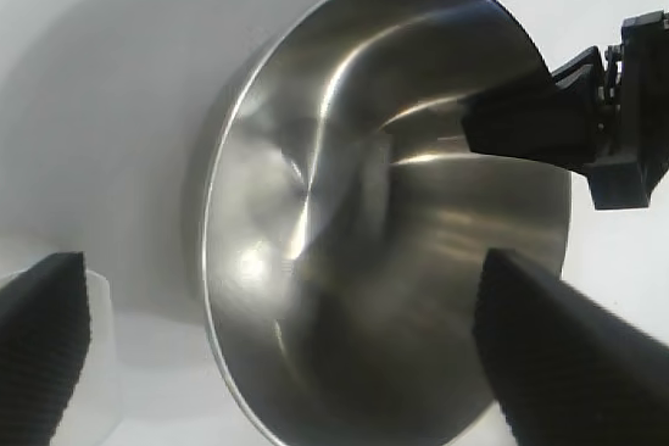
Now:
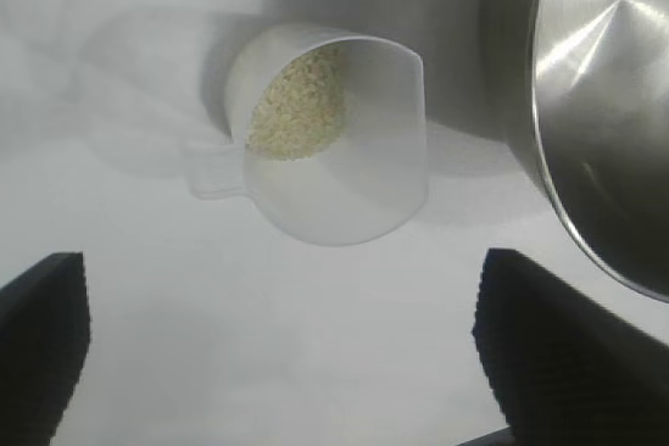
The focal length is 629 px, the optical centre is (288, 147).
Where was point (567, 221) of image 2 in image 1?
[248, 412]
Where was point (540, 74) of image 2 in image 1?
[246, 263]
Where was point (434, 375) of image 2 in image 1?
out of view
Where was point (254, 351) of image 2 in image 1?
out of view
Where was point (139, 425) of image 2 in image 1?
out of view
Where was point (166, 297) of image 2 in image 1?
out of view
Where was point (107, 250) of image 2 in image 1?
out of view
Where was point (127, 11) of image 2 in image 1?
out of view
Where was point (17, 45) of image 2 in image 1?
out of view
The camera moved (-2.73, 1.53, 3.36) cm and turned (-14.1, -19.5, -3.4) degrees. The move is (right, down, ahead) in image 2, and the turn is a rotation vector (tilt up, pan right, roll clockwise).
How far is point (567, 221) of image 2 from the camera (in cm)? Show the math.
Match in image 1: (248, 412)
Lens distortion: small
Without the rotation = (248, 412) rotated by (14.1, 19.5, 3.4) degrees = (452, 252)
Parallax in x = 452 - 567 = -115 px
Pixels from centre = 452 - 288 = 164 px
Depth = (focal length * move right - pixels from centre * move ahead) / parallax = (629 * (-2.73) - 164 * 3.36) / (-115) = (-1717.17 - 551.04) / (-115) = -2268.21 / (-115) = 19.7 cm
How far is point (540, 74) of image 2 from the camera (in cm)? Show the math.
Match in image 1: (246, 263)
Lens distortion: small
Without the rotation = (246, 263) rotated by (14.1, 19.5, 3.4) degrees = (462, 111)
Parallax in x = 462 - 540 = -78 px
Pixels from centre = 462 - 288 = 174 px
Depth = (focal length * move right - pixels from centre * move ahead) / parallax = (629 * (-2.73) - 174 * 3.36) / (-78) = (-1717.17 - 584.64) / (-78) = -2301.81 / (-78) = 29.5 cm
